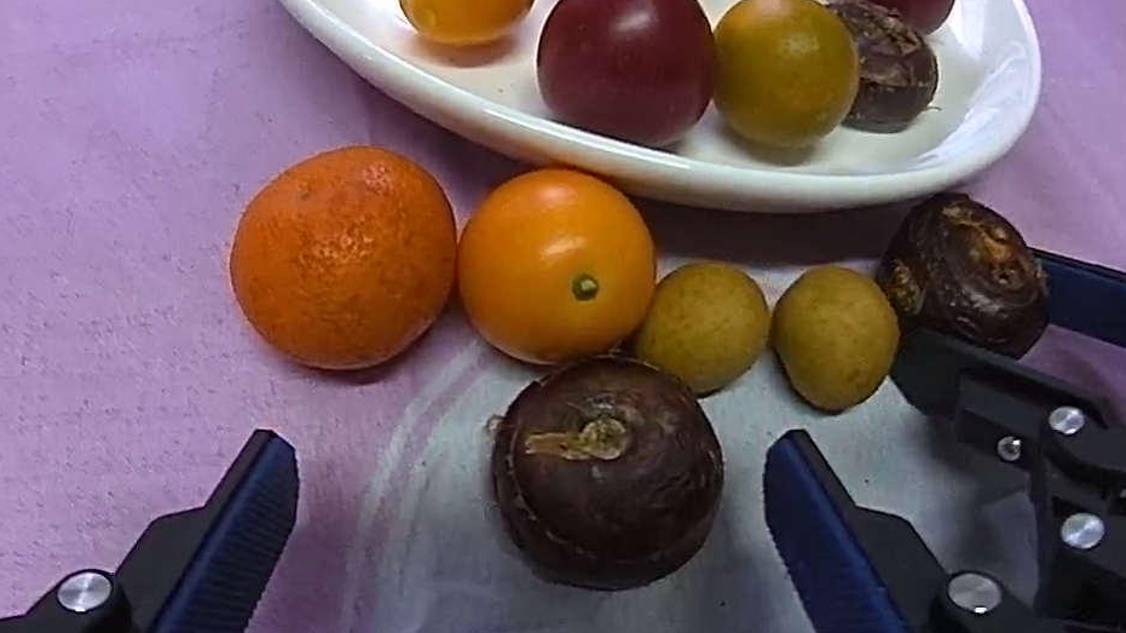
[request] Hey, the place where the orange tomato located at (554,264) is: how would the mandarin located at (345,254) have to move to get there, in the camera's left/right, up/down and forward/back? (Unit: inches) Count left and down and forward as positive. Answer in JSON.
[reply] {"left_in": -1.4, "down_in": 0.1, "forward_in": 0.0}
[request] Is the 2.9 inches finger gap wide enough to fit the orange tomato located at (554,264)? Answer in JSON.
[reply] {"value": true}
